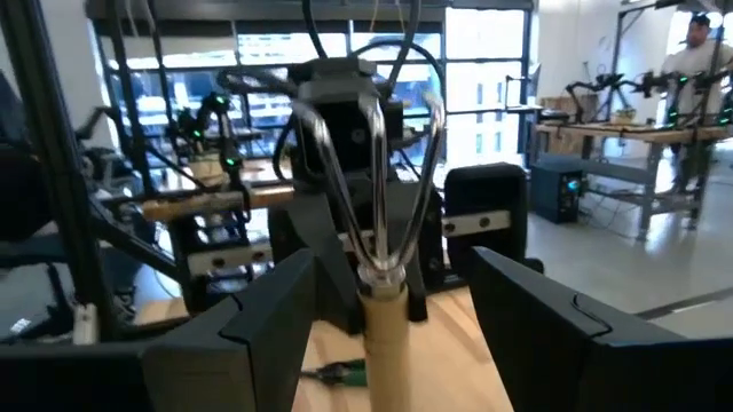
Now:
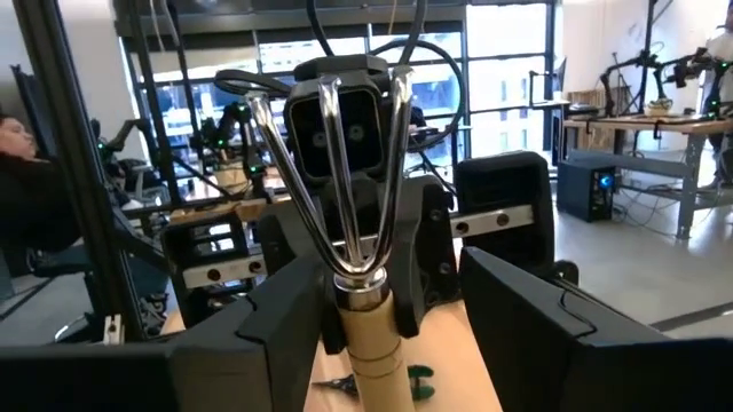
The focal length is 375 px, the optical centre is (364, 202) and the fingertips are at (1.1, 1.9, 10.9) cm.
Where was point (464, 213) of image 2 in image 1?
[450, 215]
